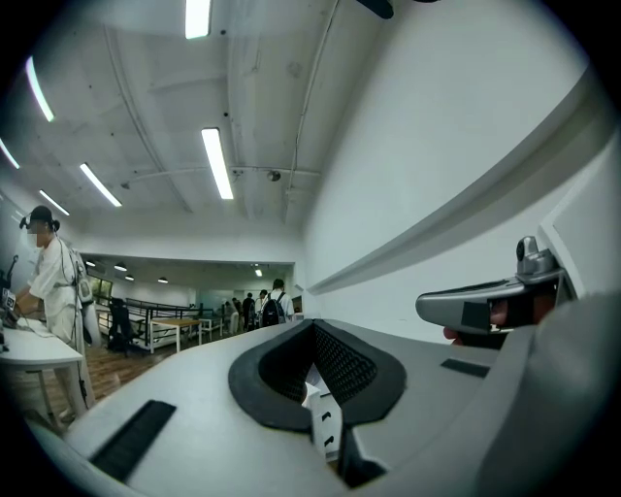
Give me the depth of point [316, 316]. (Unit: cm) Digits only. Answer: 241
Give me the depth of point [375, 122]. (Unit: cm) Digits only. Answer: 86
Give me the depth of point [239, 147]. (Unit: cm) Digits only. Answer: 164
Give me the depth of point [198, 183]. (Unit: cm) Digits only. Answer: 230
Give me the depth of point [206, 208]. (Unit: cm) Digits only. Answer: 299
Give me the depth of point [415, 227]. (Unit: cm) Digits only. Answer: 67
